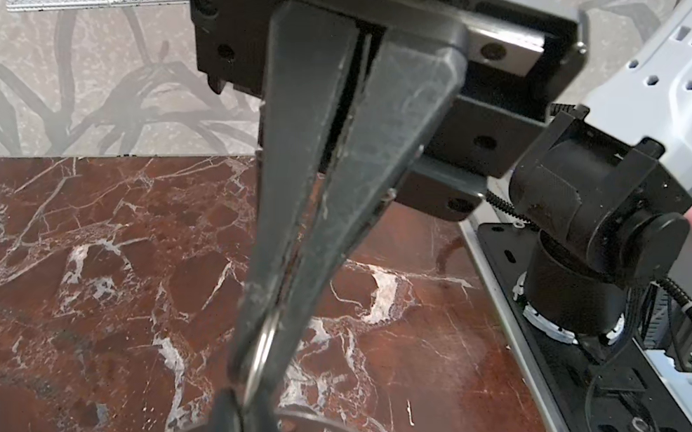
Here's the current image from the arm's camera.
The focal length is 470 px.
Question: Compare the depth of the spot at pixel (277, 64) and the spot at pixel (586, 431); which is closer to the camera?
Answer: The spot at pixel (277, 64)

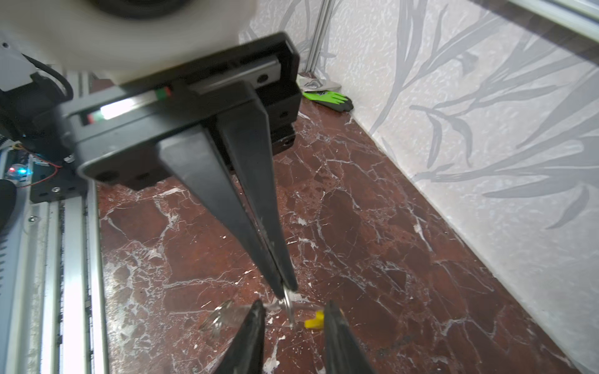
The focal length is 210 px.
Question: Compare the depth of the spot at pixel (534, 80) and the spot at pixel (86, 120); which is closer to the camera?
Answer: The spot at pixel (86, 120)

